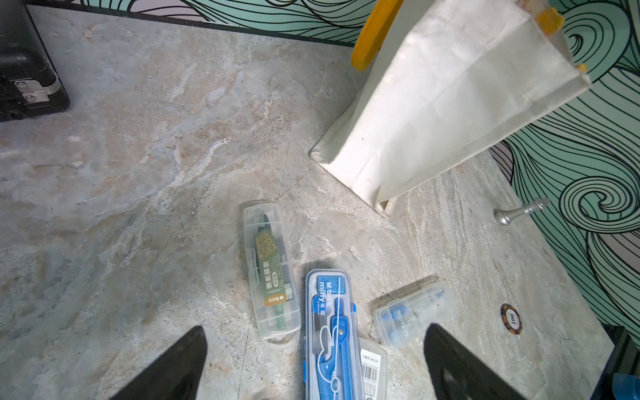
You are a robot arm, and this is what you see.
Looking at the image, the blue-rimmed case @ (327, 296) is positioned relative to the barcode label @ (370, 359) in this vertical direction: up.
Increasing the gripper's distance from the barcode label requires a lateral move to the left.
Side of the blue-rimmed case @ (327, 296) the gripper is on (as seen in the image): left
